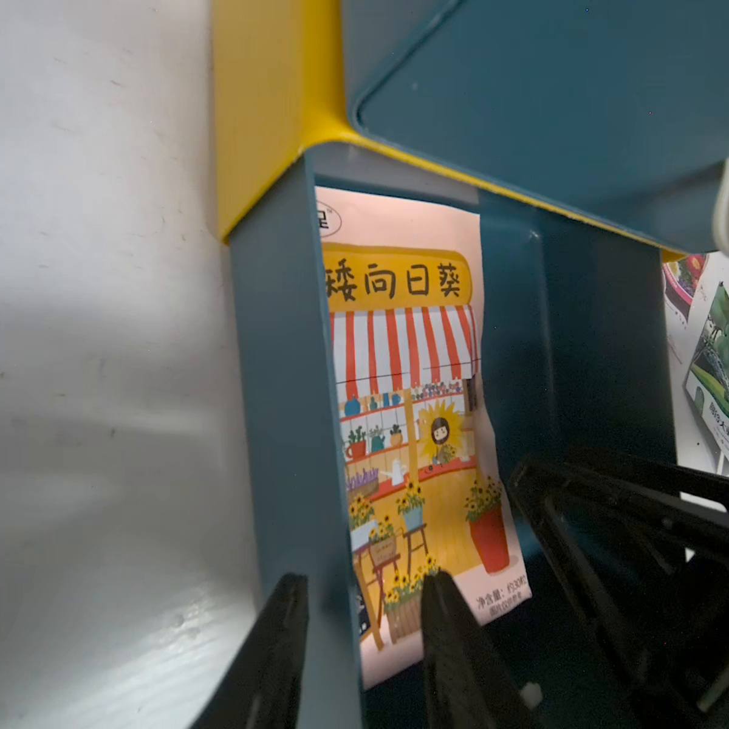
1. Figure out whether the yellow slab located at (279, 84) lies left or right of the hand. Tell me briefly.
Looks like left.
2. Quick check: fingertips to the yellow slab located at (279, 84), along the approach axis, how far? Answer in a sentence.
I'd say 42mm.
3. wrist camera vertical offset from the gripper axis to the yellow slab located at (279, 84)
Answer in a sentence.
The yellow slab located at (279, 84) is 97mm up.
